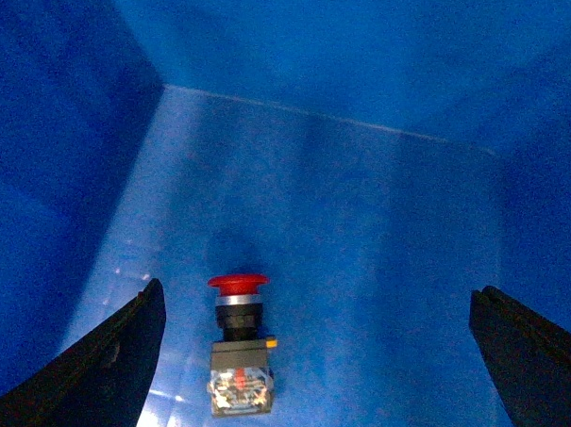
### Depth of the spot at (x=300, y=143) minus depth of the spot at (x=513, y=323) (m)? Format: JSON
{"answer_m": 0.199}

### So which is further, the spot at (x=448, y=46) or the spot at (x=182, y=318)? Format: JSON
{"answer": "spot at (x=182, y=318)"}

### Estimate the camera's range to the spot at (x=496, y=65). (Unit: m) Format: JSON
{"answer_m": 0.208}

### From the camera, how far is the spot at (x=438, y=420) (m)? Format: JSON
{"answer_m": 0.221}

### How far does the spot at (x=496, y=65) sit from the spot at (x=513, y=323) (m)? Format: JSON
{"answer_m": 0.178}

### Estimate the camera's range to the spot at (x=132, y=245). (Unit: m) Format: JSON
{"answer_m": 0.253}

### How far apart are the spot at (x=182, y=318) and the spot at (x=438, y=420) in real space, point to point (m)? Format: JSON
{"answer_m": 0.167}

